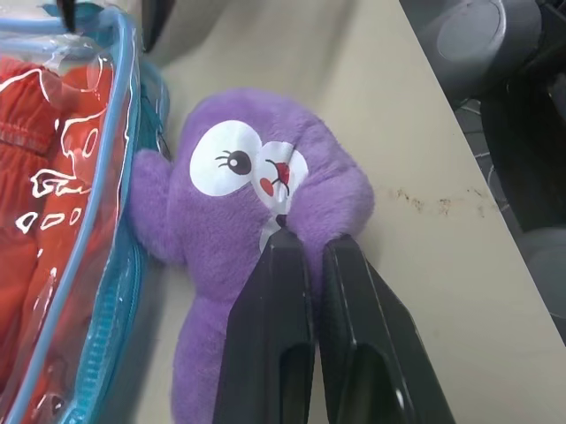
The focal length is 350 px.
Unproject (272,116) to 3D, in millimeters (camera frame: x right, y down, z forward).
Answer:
(-3, -32, 112)

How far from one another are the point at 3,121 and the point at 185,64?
3.32 inches

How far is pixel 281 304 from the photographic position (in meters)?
0.064

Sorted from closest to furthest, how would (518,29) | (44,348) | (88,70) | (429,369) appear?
(429,369) < (44,348) < (88,70) < (518,29)

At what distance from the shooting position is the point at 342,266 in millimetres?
74

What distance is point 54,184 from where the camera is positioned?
120mm

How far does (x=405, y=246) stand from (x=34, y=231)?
12.9 cm

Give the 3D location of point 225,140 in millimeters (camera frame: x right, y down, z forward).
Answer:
(-18, -23, 106)

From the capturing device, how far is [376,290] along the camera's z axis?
2.75 inches

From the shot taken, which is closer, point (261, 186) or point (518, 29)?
point (261, 186)

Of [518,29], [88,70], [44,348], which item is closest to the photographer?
[44,348]

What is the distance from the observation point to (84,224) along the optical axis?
0.349 ft

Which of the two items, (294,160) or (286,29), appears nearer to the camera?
(294,160)

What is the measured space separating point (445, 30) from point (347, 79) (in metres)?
0.210

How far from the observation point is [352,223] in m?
0.095

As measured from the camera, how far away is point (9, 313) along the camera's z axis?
102mm

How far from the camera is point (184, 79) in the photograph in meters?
0.169

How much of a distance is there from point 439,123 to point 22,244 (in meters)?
0.165

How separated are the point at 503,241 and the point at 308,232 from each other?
0.084m

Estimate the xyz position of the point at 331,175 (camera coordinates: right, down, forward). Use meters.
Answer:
(0.014, -0.012, 0.103)

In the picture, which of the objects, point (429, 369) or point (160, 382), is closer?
point (429, 369)

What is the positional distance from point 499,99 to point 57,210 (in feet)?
1.277

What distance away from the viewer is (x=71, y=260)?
104mm
